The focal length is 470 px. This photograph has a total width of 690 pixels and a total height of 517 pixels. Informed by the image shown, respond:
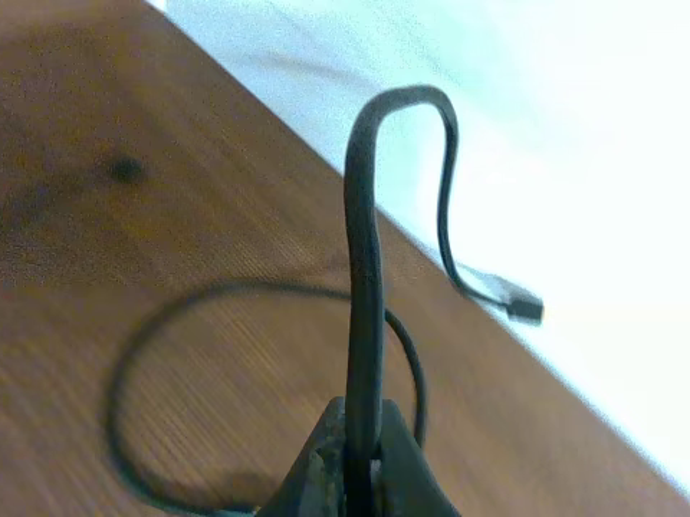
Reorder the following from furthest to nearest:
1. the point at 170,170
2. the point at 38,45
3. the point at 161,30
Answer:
the point at 161,30, the point at 38,45, the point at 170,170

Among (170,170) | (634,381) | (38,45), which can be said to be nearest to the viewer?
(634,381)

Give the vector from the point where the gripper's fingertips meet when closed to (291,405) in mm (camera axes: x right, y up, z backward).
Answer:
(-34, -47, -164)

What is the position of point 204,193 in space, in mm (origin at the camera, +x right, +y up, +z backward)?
(-95, 45, -324)

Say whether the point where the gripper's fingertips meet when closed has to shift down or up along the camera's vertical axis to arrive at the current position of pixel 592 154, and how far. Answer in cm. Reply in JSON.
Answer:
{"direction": "up", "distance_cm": 8.5}

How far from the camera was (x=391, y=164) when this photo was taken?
317 millimetres

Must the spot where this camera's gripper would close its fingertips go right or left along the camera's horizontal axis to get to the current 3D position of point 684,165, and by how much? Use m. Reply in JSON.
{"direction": "right", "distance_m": 0.145}

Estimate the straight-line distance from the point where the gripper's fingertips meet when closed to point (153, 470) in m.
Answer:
0.180

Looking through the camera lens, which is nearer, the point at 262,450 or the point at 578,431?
the point at 262,450

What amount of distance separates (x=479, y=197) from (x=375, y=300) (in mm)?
222

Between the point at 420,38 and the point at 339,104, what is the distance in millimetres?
84

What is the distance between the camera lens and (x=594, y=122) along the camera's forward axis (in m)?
0.212

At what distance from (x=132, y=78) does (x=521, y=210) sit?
306 millimetres

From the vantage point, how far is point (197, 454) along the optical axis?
9.34 inches

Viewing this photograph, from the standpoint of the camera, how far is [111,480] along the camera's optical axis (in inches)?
8.84

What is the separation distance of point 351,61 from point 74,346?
229 mm

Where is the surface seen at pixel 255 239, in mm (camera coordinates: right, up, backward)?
(-59, 13, -313)

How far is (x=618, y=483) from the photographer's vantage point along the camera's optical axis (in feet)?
0.888

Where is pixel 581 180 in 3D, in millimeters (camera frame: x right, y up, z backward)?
(121, 40, -231)

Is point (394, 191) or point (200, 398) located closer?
point (200, 398)

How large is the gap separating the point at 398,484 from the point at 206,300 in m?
0.239

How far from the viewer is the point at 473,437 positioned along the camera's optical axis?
27.0 cm

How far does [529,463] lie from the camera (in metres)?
0.267

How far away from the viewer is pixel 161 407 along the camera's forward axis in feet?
0.807

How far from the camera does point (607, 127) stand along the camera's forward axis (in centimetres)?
20.9

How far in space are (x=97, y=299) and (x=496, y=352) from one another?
24.5 cm
